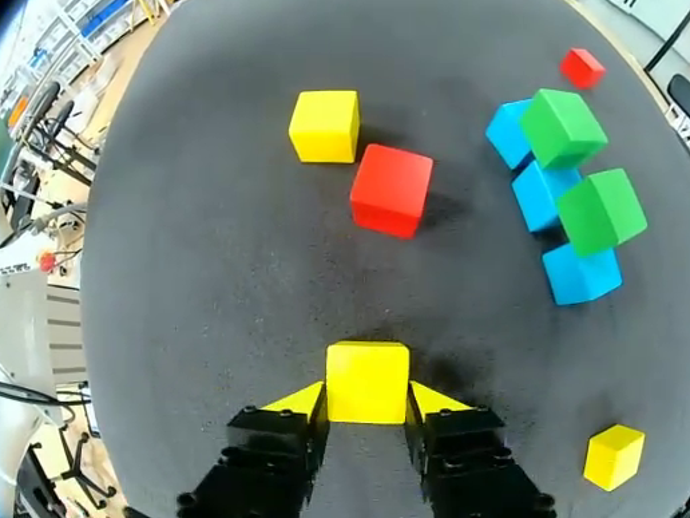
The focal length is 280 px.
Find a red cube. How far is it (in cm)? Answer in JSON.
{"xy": [392, 178], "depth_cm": 11.1}
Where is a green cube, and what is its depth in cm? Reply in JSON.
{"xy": [601, 213], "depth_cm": 8.3}
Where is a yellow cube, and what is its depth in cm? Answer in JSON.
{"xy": [324, 122], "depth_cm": 11.7}
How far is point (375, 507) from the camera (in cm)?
11.7
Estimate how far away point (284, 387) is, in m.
0.127
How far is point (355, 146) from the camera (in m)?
0.140
